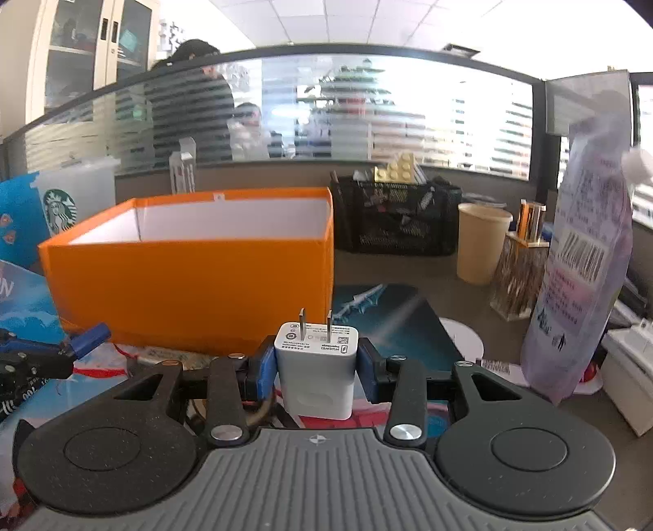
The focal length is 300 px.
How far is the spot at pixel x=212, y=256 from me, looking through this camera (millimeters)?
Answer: 199 millimetres.
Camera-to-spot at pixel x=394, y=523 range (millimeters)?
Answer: 33 millimetres.
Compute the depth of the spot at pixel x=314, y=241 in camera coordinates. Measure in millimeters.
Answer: 194 millimetres.
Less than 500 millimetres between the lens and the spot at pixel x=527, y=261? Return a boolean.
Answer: True
